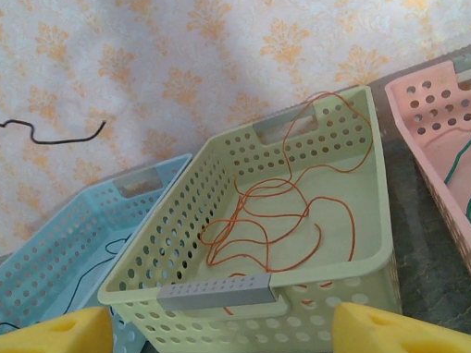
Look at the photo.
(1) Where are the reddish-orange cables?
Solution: The reddish-orange cables are in the pale green basket.
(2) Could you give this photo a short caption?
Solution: Pastel baskets holding cables
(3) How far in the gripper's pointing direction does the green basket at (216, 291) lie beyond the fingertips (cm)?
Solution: 9.5
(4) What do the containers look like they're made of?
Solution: Plastic
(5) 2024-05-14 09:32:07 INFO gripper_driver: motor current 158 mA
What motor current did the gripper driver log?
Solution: The gripper driver logged a motor current of 158 mA.
